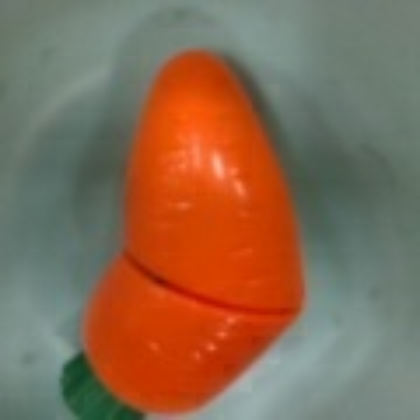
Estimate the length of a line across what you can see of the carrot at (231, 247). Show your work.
Physical size: about 3.2 cm
Endpoints: (126, 218), (298, 266)
Size in the image = sqrt((298 - 126)^2 + (266 - 218)^2) = 179 px
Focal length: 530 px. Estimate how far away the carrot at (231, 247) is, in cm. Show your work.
Distance from the camera = focal length * physical size / size in the image = 530 * 3.2 / 179 = 9.5 cm
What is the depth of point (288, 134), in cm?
11.4
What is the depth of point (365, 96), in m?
0.108
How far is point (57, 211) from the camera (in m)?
0.119
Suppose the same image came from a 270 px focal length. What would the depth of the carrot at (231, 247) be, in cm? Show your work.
Distance from the camera = focal length * physical size / size in the image = 270 * 3.2 / 179 = 4.8 cm
